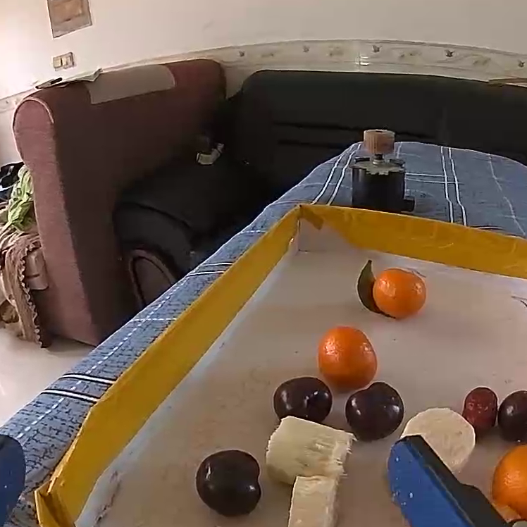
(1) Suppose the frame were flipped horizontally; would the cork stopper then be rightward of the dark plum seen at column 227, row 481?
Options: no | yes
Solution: no
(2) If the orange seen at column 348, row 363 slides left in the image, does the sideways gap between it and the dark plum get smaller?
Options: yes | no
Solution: yes
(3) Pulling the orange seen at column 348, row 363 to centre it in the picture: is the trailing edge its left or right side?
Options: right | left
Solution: right
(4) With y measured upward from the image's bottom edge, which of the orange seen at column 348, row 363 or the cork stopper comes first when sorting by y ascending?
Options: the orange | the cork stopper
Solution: the orange
